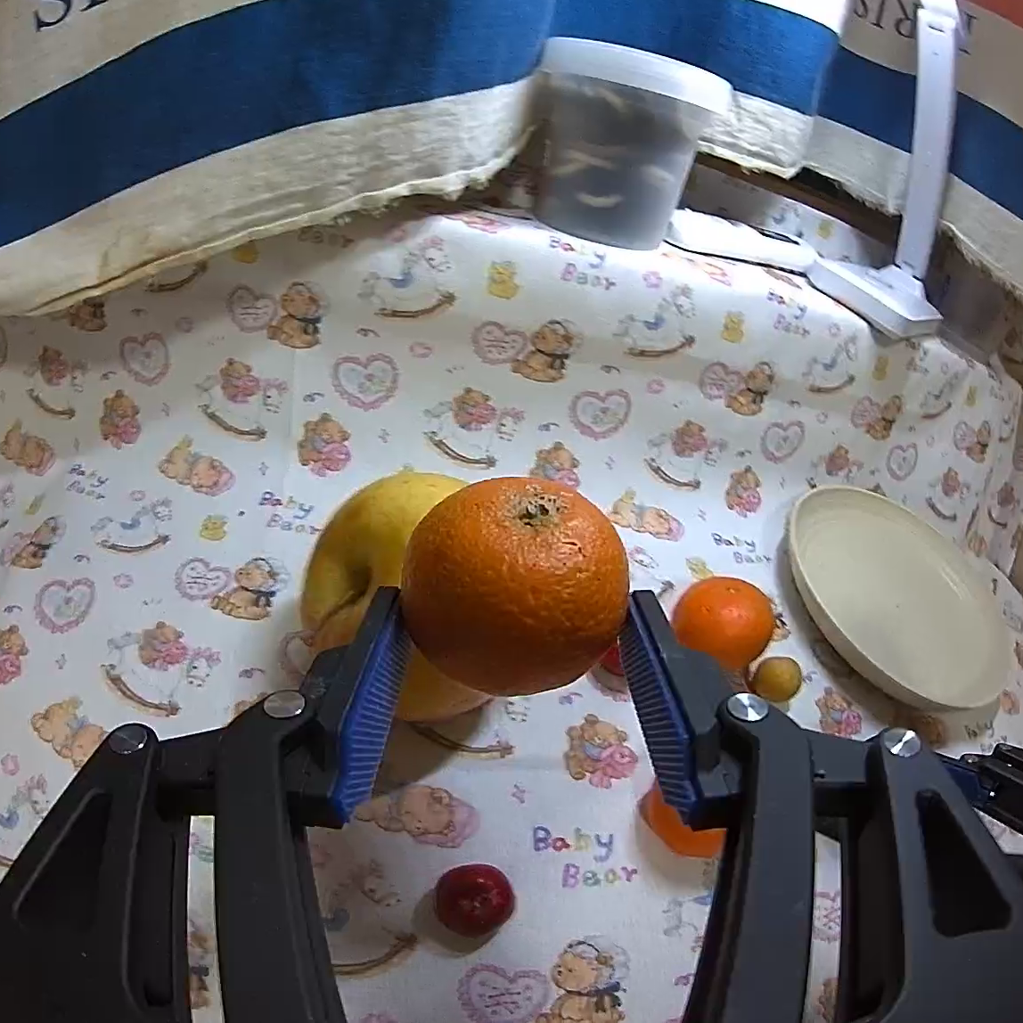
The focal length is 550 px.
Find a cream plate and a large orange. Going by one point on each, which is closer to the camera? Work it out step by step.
Cream plate: at (891, 590), depth ≈ 29.1 cm
Large orange: at (514, 570), depth ≈ 9.2 cm
Comparison: 9.2 < 29.1
Closer: large orange
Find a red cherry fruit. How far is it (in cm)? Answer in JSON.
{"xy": [475, 900], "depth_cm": 12.6}
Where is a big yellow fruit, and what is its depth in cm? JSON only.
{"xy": [361, 546], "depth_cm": 17.2}
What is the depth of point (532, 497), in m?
0.104
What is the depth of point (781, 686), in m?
0.213
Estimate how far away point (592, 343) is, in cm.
28.3
